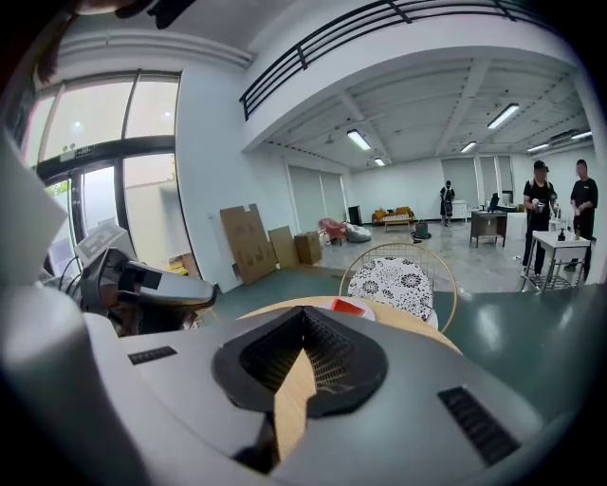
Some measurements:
Question: Estimate depth: the surface at (x=315, y=142).
Answer: 10.1 feet

Question: What distance separates the surface at (x=367, y=296) from the camera?
Answer: 2.1 feet

Question: Let me know the depth of the surface at (x=290, y=278).
Answer: 7.4 feet

Question: how far away is the surface at (x=385, y=187) from the camera in this shot
Answer: 16.8 feet

Question: camera to the surface at (x=343, y=121) distance pls
Answer: 7.2 feet

